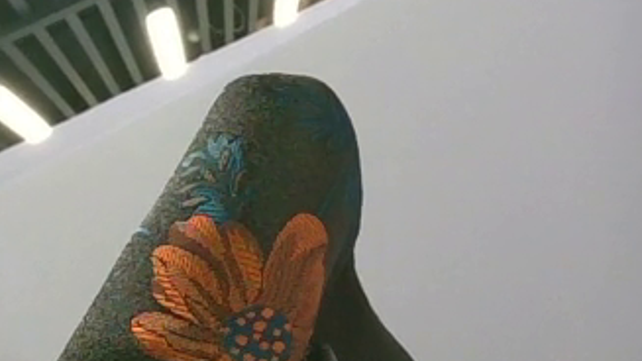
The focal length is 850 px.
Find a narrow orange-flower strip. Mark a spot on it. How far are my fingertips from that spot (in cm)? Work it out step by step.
Where the fingertips would meet: at (288, 356), depth ≈ 14.9 cm
Narrow orange-flower strip: at (240, 297), depth ≈ 12.7 cm
Ahead = object depth - fingertip depth = 12.7 - 14.9 = -2.2 cm
Right of the fingertips ≈ -0.6 cm
Down from the fingertips ≈ -1.2 cm
Distance = √(ahead² + right² + down²) = √((-2.2)² + (-0.6)² + (-1.2)²) = 2.6 cm
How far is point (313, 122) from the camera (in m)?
0.143
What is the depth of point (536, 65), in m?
0.838
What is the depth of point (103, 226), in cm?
84.0
